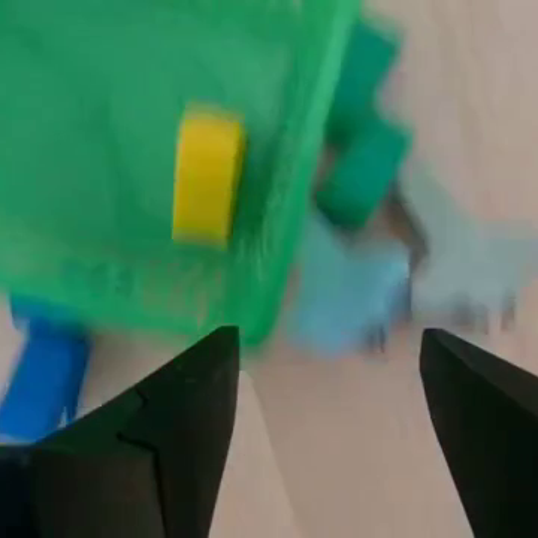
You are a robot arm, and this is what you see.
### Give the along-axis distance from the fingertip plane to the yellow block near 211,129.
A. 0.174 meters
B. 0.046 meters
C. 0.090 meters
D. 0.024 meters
B

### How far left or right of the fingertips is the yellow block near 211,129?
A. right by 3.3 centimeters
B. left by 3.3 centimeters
B

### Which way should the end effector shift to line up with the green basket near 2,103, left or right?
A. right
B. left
B

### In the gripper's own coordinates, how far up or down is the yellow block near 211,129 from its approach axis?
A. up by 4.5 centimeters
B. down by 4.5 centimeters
A

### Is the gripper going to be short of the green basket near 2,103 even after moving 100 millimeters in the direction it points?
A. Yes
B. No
B

